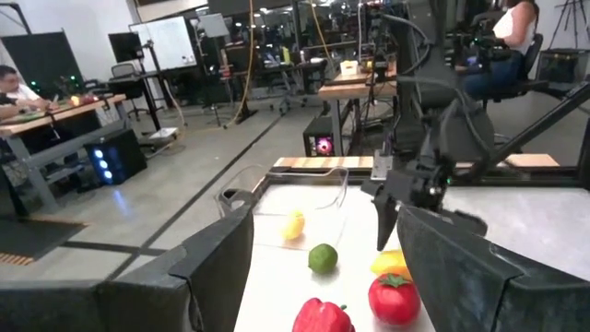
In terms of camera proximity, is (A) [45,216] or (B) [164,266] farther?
(A) [45,216]

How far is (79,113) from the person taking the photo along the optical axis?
3071 millimetres

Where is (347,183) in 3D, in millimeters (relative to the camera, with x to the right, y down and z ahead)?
(128, 37, 780)

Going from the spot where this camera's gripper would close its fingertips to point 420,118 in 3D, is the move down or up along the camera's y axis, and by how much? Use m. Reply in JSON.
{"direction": "up", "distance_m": 0.093}

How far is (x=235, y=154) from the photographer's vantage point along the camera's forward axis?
11.452ft

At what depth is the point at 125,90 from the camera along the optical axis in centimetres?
358.3

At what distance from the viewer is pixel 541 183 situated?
65.8 centimetres

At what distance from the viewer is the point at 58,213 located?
8.992 ft

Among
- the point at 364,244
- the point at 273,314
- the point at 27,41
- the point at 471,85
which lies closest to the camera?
the point at 273,314

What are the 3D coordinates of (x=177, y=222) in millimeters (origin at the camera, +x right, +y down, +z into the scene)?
(-937, 419, 2314)

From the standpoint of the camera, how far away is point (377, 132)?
3.059m

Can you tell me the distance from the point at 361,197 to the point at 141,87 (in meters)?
3.882

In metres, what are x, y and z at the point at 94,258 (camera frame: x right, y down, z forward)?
(-1.407, 0.621, 2.042)

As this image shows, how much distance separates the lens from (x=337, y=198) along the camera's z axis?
0.728m

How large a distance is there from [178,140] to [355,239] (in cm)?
415.7

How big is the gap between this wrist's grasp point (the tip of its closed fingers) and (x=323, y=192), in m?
0.666

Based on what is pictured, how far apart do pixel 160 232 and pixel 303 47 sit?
3206mm

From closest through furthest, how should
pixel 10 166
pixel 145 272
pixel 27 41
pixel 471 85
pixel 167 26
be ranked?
pixel 145 272
pixel 471 85
pixel 10 166
pixel 27 41
pixel 167 26

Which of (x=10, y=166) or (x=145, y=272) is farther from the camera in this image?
(x=10, y=166)

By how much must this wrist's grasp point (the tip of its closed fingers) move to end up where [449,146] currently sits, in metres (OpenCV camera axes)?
(0.174, -0.047, 0.251)

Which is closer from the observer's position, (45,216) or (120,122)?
(45,216)

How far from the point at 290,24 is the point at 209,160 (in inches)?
92.38

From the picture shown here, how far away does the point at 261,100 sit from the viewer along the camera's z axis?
203.68 inches

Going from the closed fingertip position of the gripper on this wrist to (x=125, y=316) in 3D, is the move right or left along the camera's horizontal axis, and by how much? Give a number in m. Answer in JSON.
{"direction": "left", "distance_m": 0.034}

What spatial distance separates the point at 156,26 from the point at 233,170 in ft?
9.831

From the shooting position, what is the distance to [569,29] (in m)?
3.839

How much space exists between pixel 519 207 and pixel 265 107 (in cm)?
484.7
